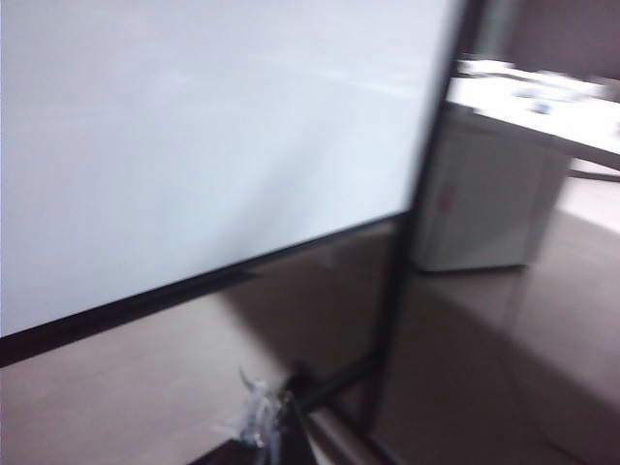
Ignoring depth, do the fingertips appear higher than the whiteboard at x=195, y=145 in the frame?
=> No.
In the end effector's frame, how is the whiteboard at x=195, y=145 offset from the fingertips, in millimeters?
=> In the end effector's own frame, reaching the whiteboard at x=195, y=145 takes a move of 121 millimeters left, 61 millimeters down and 373 millimeters forward.
